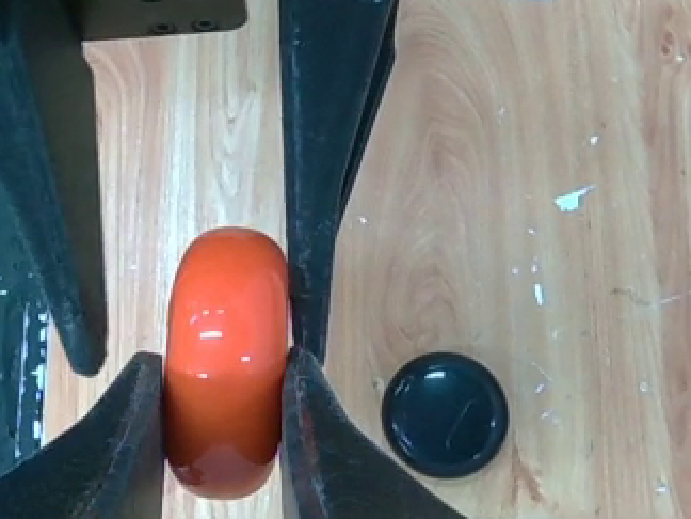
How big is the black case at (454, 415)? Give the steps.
Physical size ≈ 4.8 cm
Edge pixels: (382, 415), (508, 415)
Apparent size = 508 − 382 = 126 px
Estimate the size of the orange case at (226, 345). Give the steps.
Physical size ≈ 4.6 cm
Edge pixels: (212, 498), (238, 226)
Apparent size = √((238 − 212)² + (498 − 226)²) = 273 px
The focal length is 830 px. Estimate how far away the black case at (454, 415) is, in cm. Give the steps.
Distance = focal length × physical size ÷ apparent size = 830 × 4.8 ÷ 126 = 31.6 cm
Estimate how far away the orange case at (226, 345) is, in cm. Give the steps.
Distance = focal length × physical size ÷ apparent size = 830 × 4.6 ÷ 273 = 14.0 cm
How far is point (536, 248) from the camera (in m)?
0.344
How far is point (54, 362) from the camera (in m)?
0.365
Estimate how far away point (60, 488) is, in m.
0.086
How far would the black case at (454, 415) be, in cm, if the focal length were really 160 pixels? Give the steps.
Distance = focal length × physical size ÷ apparent size = 160 × 4.8 ÷ 126 = 6.1 cm
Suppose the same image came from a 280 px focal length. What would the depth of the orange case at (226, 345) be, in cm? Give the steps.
Distance = focal length × physical size ÷ apparent size = 280 × 4.6 ÷ 273 = 4.7 cm
